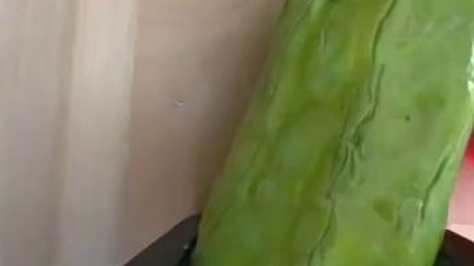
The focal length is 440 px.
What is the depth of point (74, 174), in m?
0.100
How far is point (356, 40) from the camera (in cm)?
7.9
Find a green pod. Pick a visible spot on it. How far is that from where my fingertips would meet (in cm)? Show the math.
Where the fingertips would meet: at (303, 244), depth ≈ 10.9 cm
Green pod: at (323, 221), depth ≈ 7.7 cm
Forward = object depth − fingertip depth = 7.7 − 10.9 = -3.2 cm
Right of the fingertips ≈ 0.0 cm
Down from the fingertips ≈ -0.9 cm
Total distance = √(forward² + right² + down²) = √((-3.2)² + 0.0² + (-0.9)²) = 3.3 cm
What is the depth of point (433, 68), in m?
0.080
